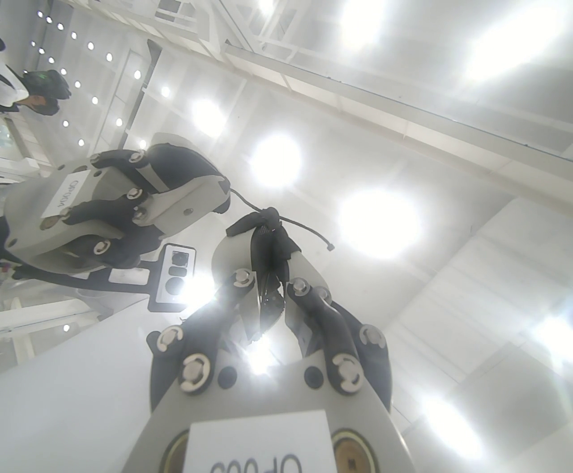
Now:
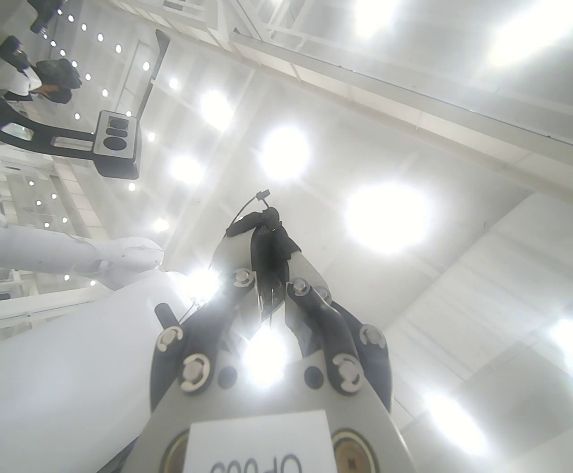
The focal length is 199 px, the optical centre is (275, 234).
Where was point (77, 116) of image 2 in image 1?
[65, 124]
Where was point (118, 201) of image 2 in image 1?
hidden
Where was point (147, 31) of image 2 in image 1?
[138, 40]
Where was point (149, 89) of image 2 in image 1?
[140, 97]
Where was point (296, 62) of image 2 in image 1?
[287, 73]
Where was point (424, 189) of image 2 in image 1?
[413, 195]
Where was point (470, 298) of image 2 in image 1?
[460, 301]
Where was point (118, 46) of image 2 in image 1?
[109, 55]
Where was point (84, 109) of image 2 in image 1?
[73, 117]
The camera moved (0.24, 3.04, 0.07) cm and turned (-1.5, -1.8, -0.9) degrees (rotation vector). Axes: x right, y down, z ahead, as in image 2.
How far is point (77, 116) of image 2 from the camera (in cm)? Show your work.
In image 1: (65, 124)
Lens distortion: small
Corrected for the turn = (65, 124) rotated by (1.5, 1.8, 0.9) degrees = (77, 118)
Disparity in y = 118 − 116 = 2 px, too small to triangulate
Depth ≈ 556.3 cm
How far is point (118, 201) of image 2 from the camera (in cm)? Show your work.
In image 1: hidden, so can't triangulate
Depth ≈ 555.7 cm
